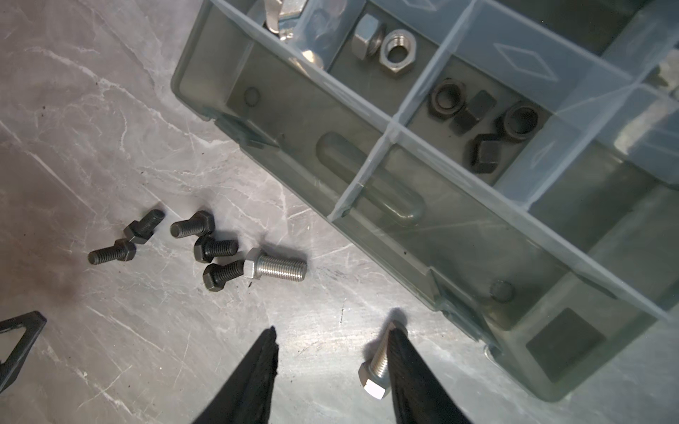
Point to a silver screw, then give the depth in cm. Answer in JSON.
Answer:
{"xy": [279, 270], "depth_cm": 19.8}

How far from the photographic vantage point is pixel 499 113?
156 millimetres

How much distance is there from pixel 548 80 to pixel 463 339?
165mm

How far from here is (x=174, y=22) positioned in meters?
0.222

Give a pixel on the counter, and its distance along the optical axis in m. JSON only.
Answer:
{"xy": [110, 110], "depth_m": 0.255}

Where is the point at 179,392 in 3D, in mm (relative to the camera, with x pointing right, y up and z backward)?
(-170, -195, -265)

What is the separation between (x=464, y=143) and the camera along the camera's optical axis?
0.163m

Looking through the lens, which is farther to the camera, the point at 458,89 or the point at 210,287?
the point at 210,287

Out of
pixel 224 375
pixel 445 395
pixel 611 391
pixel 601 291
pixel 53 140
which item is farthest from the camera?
pixel 53 140

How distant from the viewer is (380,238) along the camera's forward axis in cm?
18.2

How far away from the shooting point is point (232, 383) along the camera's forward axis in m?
0.067

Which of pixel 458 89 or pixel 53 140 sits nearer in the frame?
pixel 458 89

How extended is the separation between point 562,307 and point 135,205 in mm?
376

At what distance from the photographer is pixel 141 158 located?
24.9 cm

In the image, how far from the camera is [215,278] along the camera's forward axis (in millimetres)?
215

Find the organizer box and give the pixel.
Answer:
[459, 293]

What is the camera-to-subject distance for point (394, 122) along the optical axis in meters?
0.122

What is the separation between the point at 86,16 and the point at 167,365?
36.4 centimetres

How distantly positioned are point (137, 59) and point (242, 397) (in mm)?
307

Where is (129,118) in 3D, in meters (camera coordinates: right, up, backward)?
(-0.211, 0.086, -0.248)
